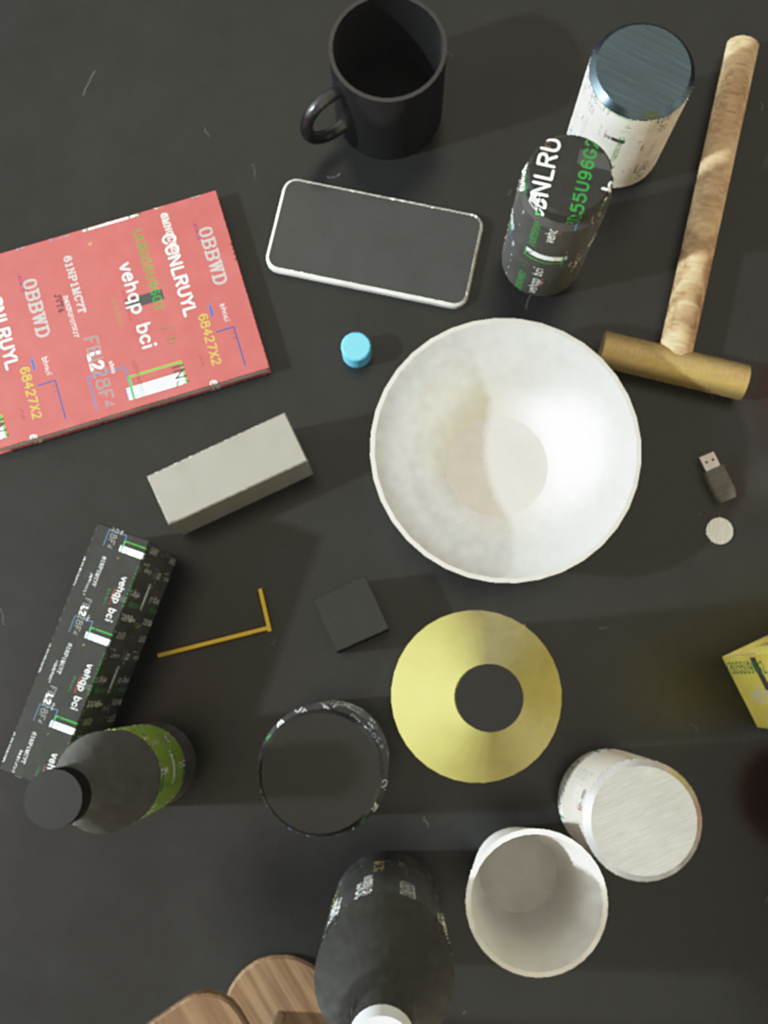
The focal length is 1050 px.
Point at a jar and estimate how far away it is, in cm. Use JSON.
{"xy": [556, 214], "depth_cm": 68.2}
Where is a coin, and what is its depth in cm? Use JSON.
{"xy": [719, 531], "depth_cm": 78.9}
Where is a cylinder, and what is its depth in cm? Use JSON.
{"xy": [356, 349], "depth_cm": 79.5}
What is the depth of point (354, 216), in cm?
82.5
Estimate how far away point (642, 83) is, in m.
0.730
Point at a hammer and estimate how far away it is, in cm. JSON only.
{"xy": [698, 253], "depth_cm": 79.9}
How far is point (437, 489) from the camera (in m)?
0.792
